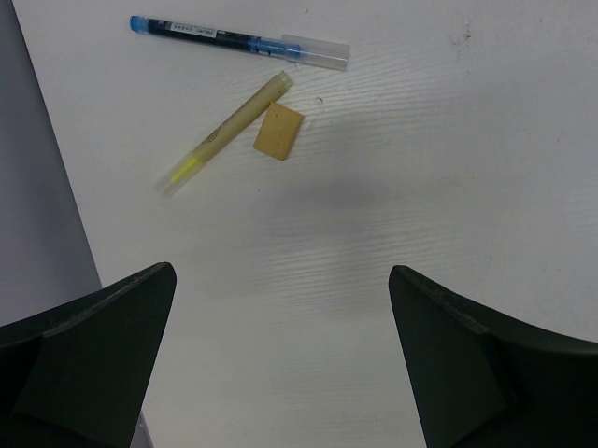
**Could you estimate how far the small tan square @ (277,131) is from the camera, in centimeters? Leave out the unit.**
23.4

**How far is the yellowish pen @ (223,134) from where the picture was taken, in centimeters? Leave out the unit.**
24.2

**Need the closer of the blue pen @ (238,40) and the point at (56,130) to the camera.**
blue pen @ (238,40)

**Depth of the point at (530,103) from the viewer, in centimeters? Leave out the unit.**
22.3

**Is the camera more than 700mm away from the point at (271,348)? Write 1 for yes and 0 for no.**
0

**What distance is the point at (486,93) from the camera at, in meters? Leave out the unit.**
0.225

